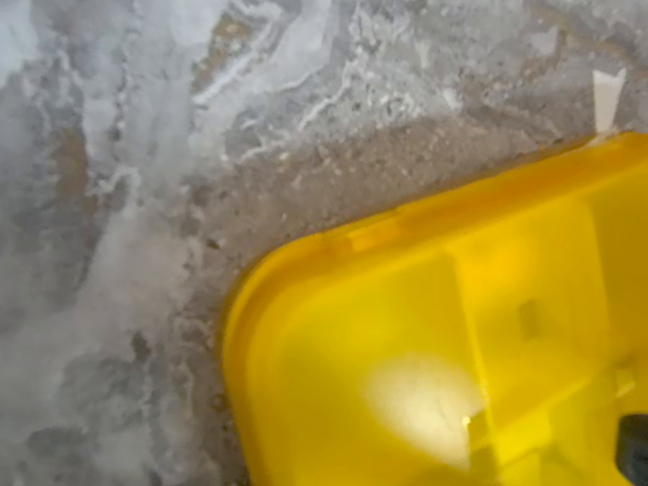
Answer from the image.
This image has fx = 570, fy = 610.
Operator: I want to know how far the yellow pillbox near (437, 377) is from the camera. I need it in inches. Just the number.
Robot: 3.3
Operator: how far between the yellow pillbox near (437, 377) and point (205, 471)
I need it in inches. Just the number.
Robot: 1.5
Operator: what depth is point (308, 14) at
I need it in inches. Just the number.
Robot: 3.4
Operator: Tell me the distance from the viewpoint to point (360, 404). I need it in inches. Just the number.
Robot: 3.2
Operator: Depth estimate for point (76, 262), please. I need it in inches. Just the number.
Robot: 3.2
